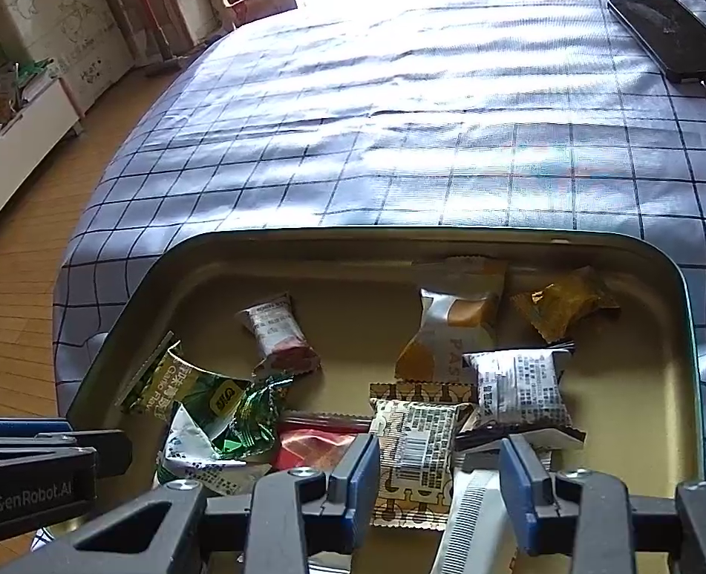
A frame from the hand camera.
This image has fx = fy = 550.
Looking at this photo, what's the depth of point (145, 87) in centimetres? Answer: 252.2
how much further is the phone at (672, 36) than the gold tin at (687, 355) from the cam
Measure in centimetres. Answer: 19.9
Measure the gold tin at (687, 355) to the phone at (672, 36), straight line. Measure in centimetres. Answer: 36.1
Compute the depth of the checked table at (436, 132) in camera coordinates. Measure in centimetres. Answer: 41.0
